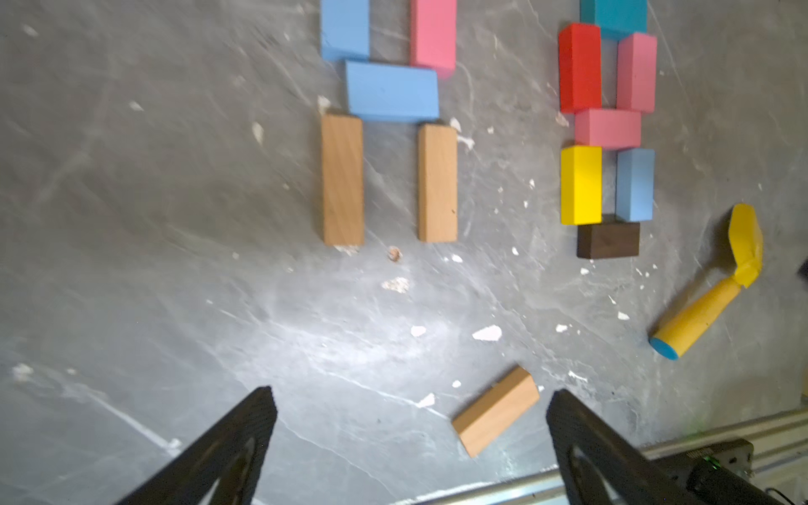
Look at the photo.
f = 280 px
If you edit the photo so the light blue block at (x=335, y=43) and the pink block at (x=638, y=46) trade places, would the pink block at (x=638, y=46) then be on the right or left of the light blue block at (x=335, y=43)?
left
When the pink block at (x=638, y=46) is spotted before the light blue block at (x=335, y=43) during a straight side-to-side glance across the photo, toward which side, right or left, is the glance moving?
left
